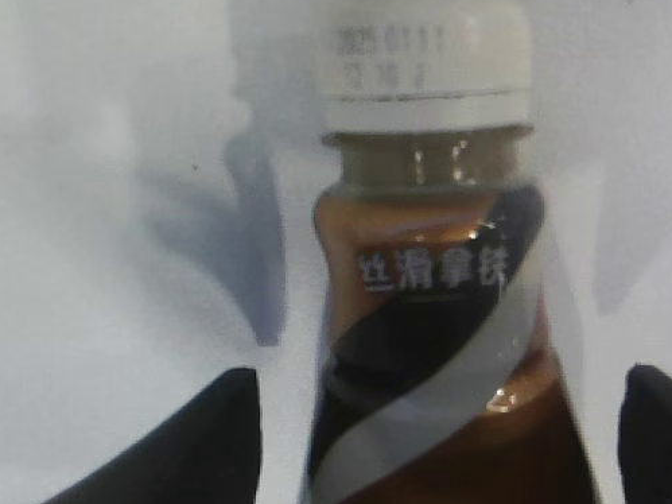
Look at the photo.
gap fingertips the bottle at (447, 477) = 25 millimeters
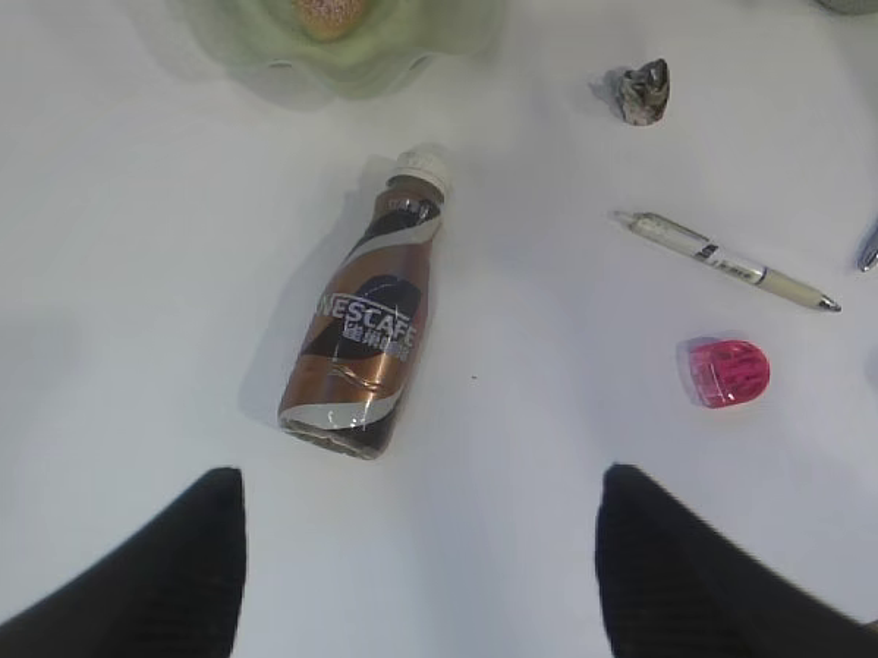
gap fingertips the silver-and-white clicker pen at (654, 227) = 359 millimeters
